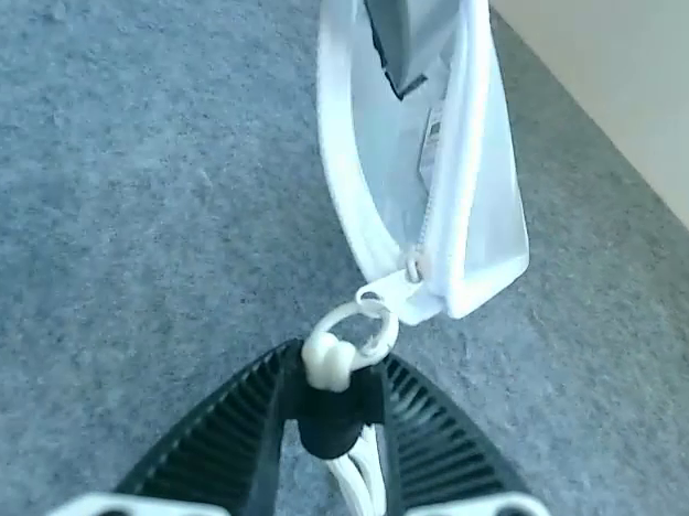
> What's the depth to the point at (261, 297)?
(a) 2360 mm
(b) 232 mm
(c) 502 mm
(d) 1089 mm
(b)
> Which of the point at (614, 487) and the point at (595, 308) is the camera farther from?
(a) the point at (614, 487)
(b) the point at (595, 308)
(b)
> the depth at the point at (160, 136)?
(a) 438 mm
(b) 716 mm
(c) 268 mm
(c)
